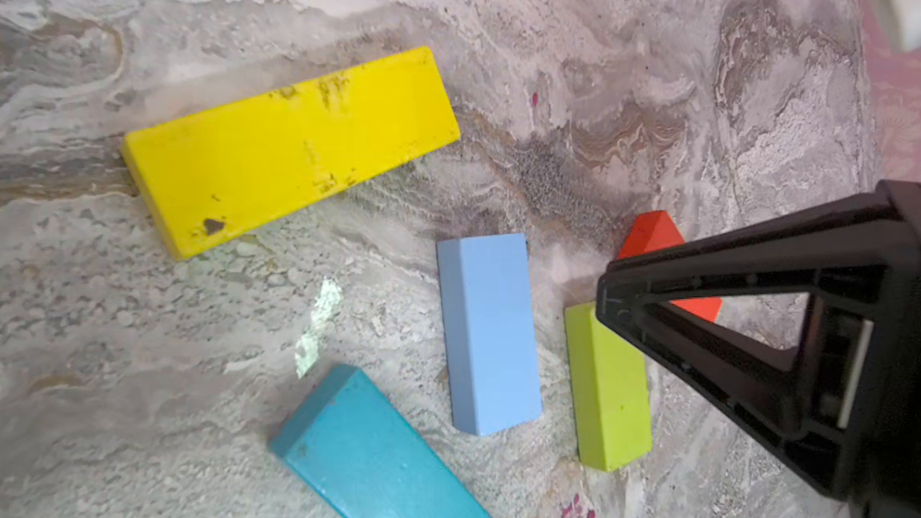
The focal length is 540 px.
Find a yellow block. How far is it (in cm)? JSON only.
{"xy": [231, 166], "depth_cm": 13.2}
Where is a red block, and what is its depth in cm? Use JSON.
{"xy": [647, 223], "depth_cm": 23.9}
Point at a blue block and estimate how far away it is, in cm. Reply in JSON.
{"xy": [349, 443], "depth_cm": 14.6}
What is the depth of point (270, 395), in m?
0.149
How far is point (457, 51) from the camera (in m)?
0.193
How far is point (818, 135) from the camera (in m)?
0.374
